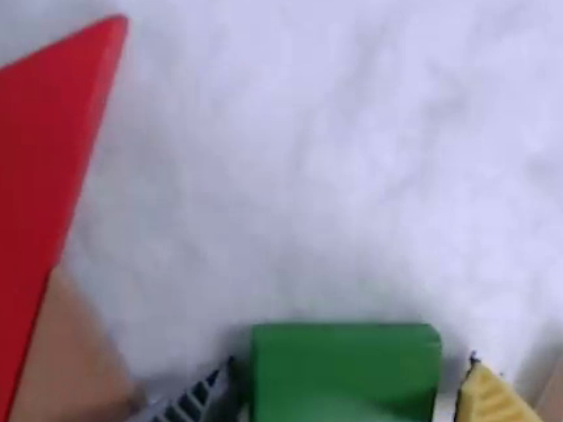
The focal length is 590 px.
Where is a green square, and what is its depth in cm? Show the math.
Pixel: (345, 393)
Edge pixels: (252, 411), (431, 415)
Size in the image = √((431 − 252)² + (415 − 411)²) = 179 px
Actual size ≈ 3.3 cm
Depth = focal length × actual size ÷ size in the image = 590 × 3.3 ÷ 179 = 10.9 cm
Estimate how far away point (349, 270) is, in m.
0.112
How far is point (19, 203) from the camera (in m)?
0.094
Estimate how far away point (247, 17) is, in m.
0.097
